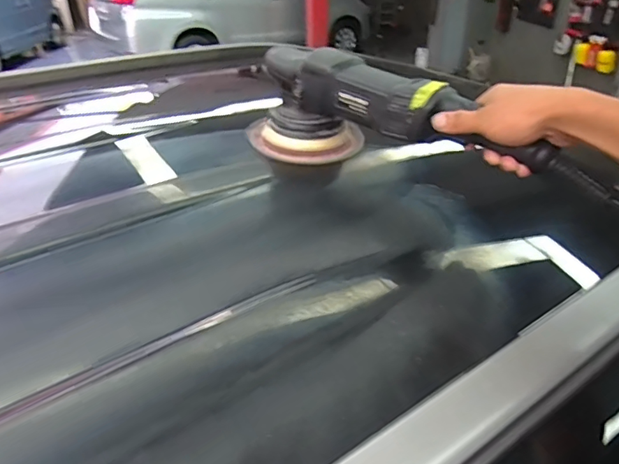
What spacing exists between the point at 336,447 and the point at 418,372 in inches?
3.77

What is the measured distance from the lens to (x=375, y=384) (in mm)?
384

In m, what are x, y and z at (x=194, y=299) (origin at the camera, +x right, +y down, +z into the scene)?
(-0.168, 0.098, 0.710)

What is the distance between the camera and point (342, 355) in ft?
1.311

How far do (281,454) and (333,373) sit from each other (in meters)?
0.077

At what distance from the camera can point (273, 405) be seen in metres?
0.360

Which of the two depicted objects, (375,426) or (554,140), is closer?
(375,426)

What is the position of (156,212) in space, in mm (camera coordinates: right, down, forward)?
(-212, -27, 679)

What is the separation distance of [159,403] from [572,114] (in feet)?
1.327

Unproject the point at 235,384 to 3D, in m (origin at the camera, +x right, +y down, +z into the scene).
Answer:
(-0.056, 0.116, 0.370)

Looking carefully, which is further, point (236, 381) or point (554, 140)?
point (554, 140)

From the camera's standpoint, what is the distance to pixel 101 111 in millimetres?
1171

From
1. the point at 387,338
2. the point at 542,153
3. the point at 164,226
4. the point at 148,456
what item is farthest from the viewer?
the point at 164,226

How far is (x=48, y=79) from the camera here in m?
1.089

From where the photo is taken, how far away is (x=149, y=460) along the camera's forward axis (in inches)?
12.77

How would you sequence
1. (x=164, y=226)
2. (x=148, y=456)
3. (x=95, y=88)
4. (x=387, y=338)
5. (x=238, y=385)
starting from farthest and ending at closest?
(x=95, y=88)
(x=164, y=226)
(x=387, y=338)
(x=238, y=385)
(x=148, y=456)

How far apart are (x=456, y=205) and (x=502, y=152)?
0.376 feet

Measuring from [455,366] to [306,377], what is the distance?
127 mm

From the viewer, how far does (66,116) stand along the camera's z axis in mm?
1174

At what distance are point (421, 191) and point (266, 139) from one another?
0.234 meters

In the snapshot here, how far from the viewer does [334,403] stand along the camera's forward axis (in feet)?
1.207

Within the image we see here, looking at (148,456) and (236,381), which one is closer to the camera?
(148,456)

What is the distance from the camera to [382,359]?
40.1cm
